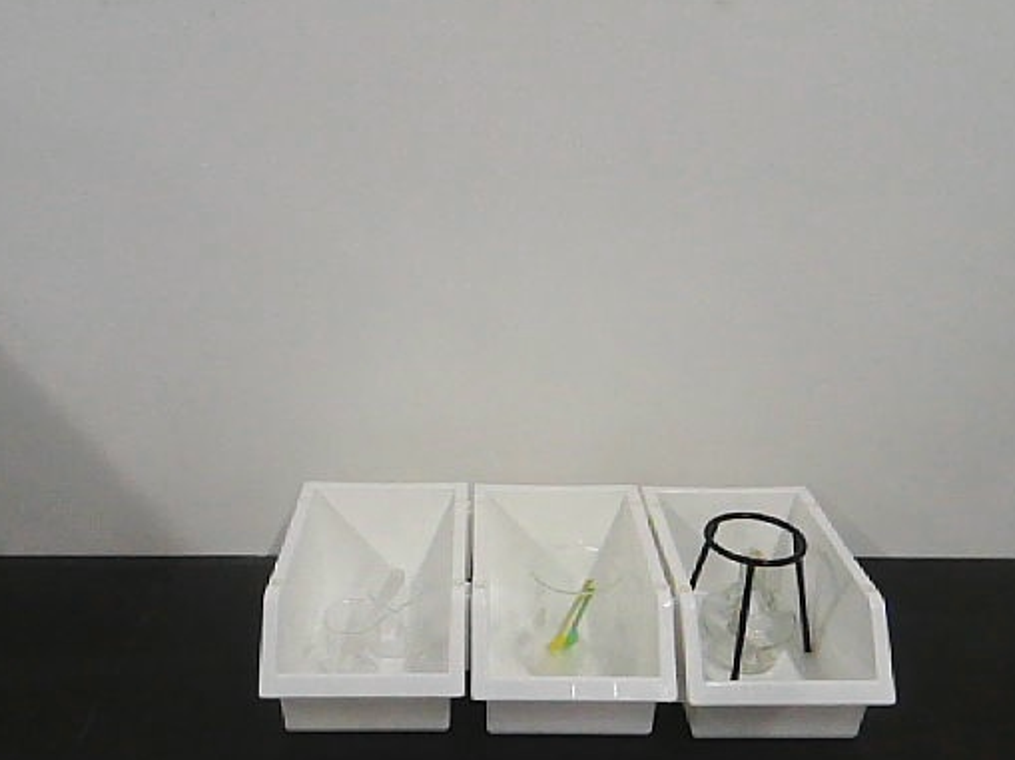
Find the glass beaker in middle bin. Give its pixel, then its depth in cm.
(571, 583), 92.9 cm
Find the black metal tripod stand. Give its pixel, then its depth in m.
(710, 525), 0.909 m
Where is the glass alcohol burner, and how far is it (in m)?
(722, 577), 0.939 m
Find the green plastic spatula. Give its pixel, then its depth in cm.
(573, 639), 84.7 cm
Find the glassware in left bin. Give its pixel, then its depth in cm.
(383, 633), 87.9 cm
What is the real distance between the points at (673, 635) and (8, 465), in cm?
67.7
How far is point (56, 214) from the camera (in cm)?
87.9
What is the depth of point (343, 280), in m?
0.90
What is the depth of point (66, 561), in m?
1.02
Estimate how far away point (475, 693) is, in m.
0.74
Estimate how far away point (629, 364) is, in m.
0.93
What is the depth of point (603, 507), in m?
0.91
